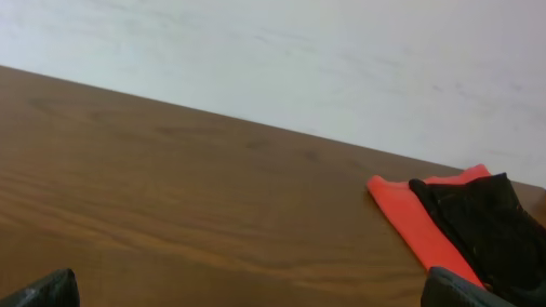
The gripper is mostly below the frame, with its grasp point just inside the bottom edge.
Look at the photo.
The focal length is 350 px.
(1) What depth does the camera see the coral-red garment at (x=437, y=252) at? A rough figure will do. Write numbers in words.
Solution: Forty centimetres.
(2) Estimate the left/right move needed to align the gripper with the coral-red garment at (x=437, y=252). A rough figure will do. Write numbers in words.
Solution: Right twenty-two centimetres.
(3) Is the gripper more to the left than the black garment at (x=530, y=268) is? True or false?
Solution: True.
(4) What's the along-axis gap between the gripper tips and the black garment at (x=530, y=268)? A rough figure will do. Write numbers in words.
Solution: Twenty-three centimetres.
